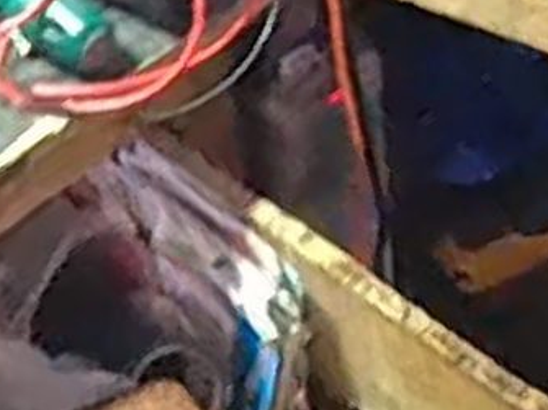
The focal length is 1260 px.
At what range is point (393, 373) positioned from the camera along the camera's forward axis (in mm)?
571

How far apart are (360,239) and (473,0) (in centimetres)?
18.1

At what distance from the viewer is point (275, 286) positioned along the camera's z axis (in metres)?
0.584

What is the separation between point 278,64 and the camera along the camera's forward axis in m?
0.700

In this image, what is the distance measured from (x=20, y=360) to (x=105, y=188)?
11.2 cm

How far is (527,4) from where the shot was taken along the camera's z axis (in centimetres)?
56.5

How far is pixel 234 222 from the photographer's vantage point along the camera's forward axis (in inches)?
23.47

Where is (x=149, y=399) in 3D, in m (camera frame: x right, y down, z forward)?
(-0.055, 0.087, 0.558)

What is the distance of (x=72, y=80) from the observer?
53.9cm

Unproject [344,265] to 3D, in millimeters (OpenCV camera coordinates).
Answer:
(32, 27, 567)

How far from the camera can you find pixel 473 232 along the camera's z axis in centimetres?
91.8

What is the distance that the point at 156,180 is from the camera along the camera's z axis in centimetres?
62.3

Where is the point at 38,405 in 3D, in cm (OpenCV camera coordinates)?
(-10.5, 9.0, 55.9)

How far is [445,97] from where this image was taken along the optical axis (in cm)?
90.6
